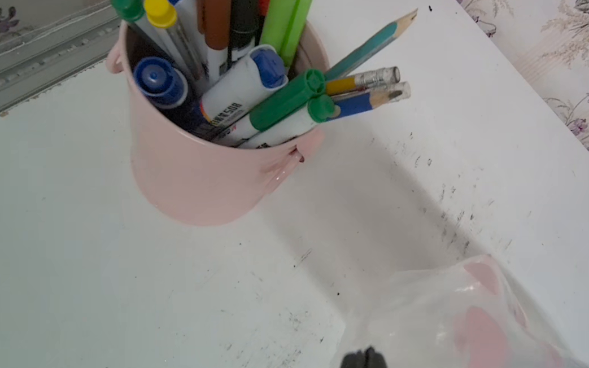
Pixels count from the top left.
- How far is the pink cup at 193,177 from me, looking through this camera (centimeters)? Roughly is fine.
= 20
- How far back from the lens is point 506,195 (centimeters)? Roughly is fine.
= 36
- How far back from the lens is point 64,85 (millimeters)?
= 271
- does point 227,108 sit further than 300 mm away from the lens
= nope
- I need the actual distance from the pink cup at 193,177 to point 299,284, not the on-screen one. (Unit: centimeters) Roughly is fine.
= 11
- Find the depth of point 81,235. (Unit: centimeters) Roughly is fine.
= 25
